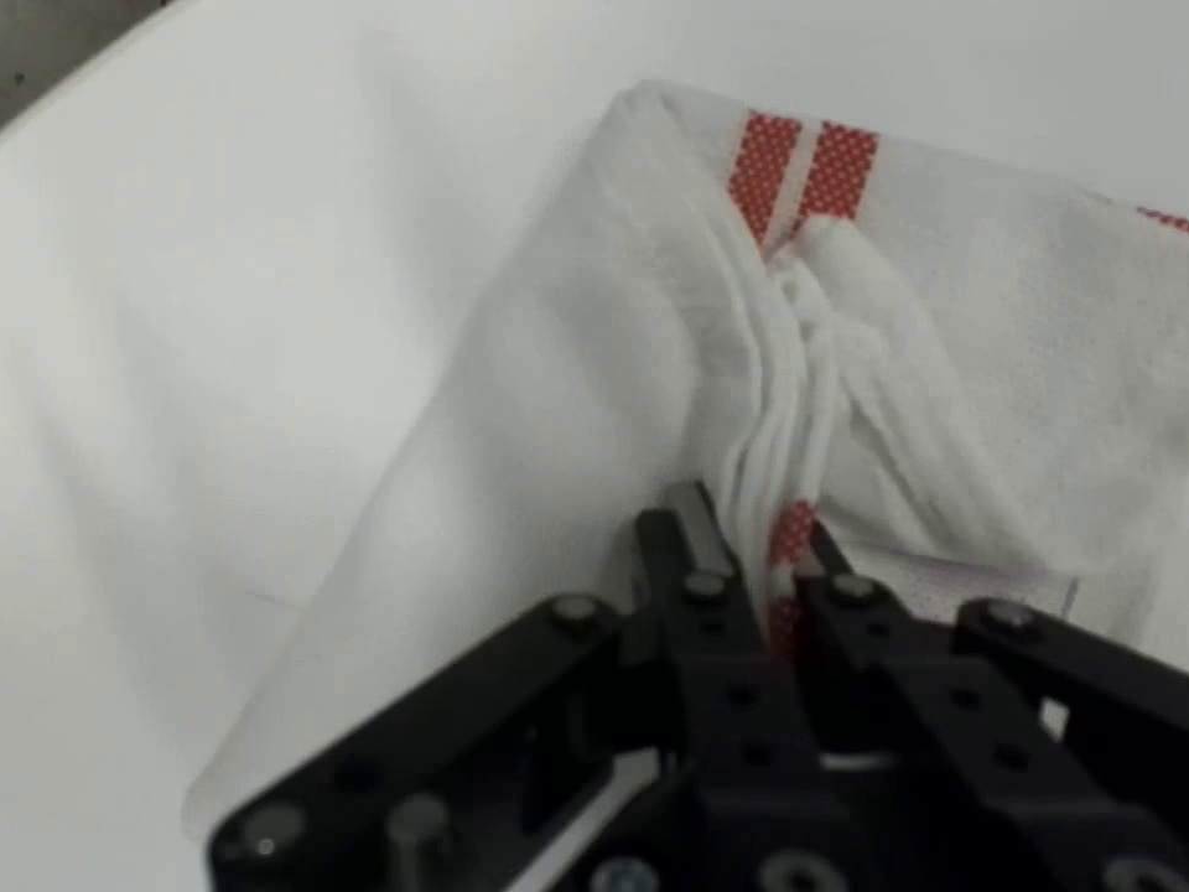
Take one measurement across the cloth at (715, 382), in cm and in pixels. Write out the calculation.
Real span ≈ 9.5 cm
Edge pixels: (634, 90), (774, 596)
Apparent span = sqrt((774 - 634)^2 + (596 - 90)^2) = 525 px
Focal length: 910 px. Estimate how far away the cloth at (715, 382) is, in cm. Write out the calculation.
Depth = focal length * real span / apparent span = 910 * 9.5 / 525 = 16.5 cm
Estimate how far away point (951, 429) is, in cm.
16.3
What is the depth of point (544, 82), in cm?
17.7
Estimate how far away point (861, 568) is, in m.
0.172
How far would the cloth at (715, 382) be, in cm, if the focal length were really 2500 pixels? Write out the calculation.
Depth = focal length * real span / apparent span = 2500 * 9.5 / 525 = 45.2 cm
